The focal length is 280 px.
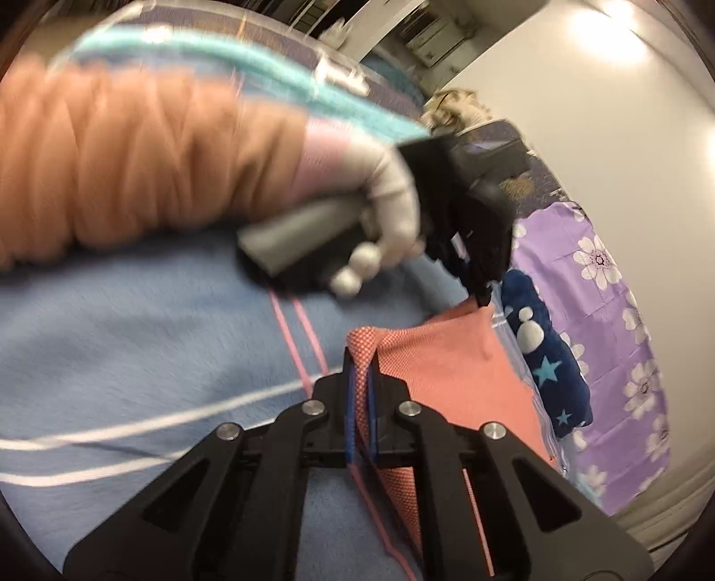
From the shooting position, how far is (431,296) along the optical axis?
258 millimetres

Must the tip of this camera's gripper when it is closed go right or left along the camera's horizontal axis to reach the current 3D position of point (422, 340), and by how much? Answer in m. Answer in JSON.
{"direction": "right", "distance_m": 0.039}

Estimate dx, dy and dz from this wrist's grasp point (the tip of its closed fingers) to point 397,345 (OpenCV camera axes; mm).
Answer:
(21, -2, 19)

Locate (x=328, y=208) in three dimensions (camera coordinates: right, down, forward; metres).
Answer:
(-0.016, -0.040, 0.141)

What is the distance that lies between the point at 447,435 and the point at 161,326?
0.111 m

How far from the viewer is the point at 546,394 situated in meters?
0.357

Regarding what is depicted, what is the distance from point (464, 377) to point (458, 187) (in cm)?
13.5

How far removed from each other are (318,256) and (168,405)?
0.337 ft

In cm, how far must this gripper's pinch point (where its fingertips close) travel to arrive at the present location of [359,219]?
7.5

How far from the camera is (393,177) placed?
141mm

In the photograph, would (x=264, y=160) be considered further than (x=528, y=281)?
No

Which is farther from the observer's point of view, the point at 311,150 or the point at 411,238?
the point at 411,238

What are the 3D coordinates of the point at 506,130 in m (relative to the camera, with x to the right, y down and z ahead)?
(0.710, -0.732, 1.026)

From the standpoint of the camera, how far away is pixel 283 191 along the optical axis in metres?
0.127

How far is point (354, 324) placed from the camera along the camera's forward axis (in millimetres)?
167

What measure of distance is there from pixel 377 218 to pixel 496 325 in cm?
28.3

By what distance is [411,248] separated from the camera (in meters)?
0.162

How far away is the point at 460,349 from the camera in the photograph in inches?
7.87

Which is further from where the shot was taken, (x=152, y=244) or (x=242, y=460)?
(x=152, y=244)

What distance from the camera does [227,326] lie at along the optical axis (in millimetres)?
111

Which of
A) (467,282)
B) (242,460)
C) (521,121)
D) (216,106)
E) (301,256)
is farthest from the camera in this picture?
(521,121)

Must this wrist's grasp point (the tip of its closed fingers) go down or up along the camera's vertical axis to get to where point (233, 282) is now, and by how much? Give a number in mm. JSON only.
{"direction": "up", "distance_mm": 37}

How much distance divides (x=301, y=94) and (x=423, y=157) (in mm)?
349

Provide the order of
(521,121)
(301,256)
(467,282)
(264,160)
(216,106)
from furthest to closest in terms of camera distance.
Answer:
1. (521,121)
2. (467,282)
3. (301,256)
4. (264,160)
5. (216,106)

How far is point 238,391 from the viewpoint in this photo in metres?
0.098

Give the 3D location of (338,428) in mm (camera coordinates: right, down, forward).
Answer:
(-6, 45, 76)

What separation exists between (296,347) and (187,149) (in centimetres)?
10.5
